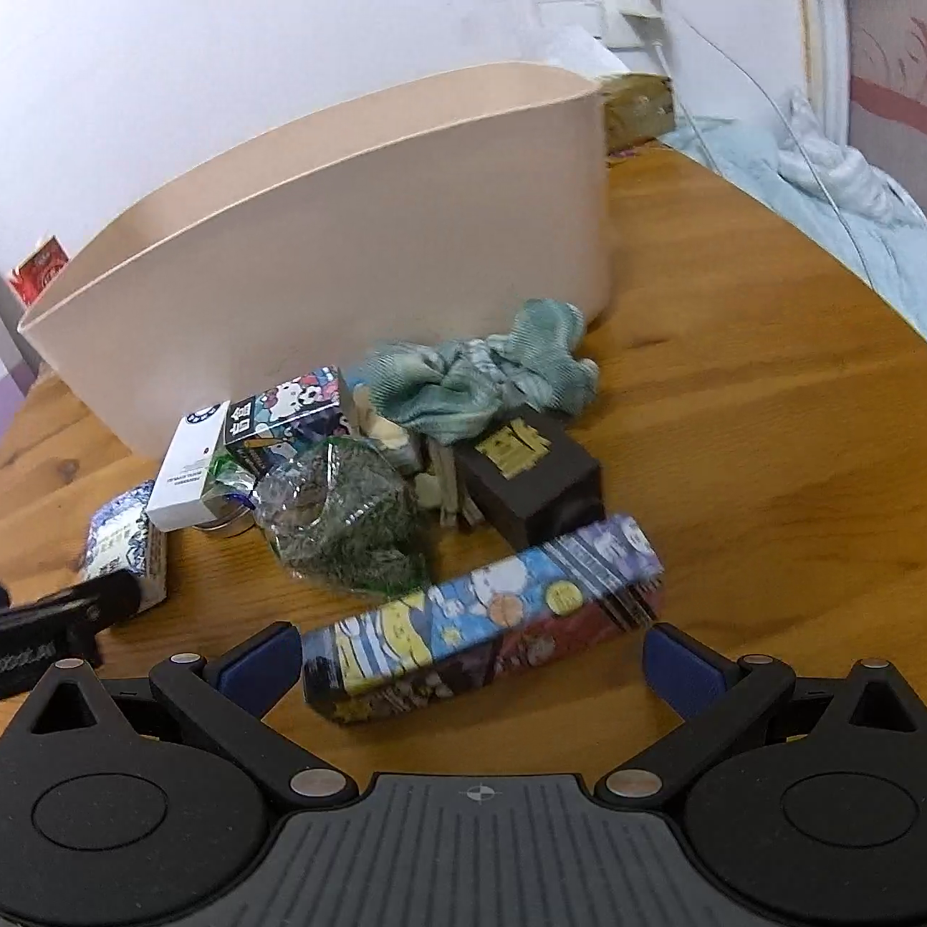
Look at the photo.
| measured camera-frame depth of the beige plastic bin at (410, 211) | 17.1 cm |
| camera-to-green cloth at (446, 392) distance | 18.3 cm |
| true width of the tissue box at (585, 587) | 3.2 cm |
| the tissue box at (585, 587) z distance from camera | 14.8 cm |
